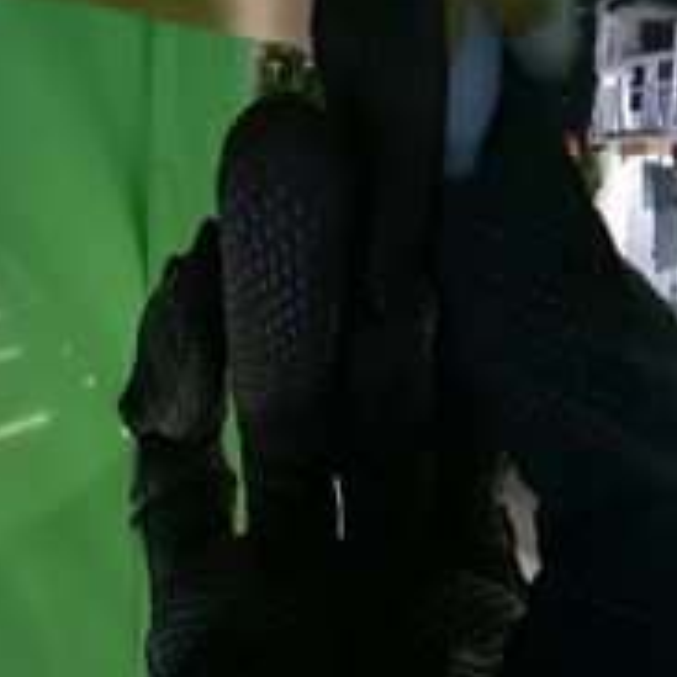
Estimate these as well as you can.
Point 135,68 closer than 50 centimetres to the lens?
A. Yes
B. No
B.

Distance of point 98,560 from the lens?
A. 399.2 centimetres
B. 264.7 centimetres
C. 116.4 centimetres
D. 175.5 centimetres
C.

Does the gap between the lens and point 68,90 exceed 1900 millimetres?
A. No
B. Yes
A.

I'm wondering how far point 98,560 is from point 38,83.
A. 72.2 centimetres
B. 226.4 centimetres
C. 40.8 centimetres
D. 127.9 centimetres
A.

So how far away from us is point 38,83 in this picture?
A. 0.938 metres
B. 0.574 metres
A.

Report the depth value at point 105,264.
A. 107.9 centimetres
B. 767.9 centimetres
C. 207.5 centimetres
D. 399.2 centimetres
A.

